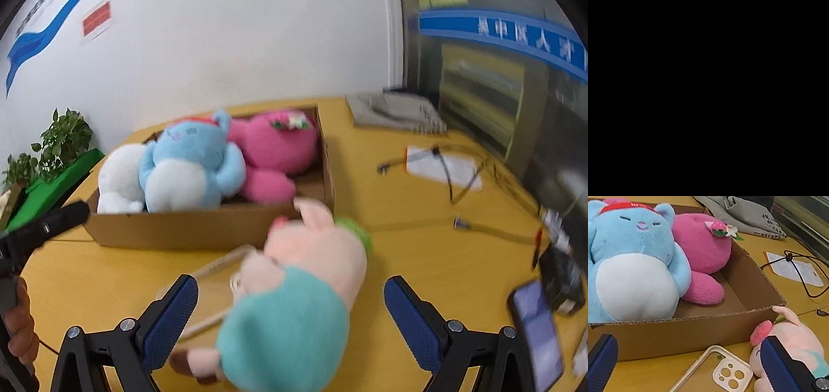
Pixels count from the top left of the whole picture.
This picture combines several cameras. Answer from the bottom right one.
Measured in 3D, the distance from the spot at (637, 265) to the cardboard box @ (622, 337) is 8.1 cm.
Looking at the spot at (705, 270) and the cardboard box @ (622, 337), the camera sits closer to the cardboard box @ (622, 337).
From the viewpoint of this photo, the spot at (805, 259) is 72.5 cm away.
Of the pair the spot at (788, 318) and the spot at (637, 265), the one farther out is the spot at (788, 318).
